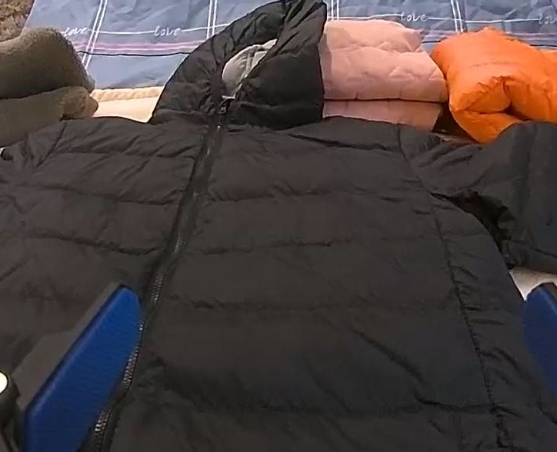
Checking the point at (278, 99) against the point at (221, 182), the farther from the camera turns out to be the point at (278, 99).
The point at (88, 264) sits 0.32 metres from the camera.
As far as I can tell, the point at (471, 28) is 1.02 metres from the camera.
The point at (278, 99) and the point at (231, 269) are 0.23 metres apart.
The straight-line distance between the point at (221, 182) and the point at (196, 363) is 0.20 metres.
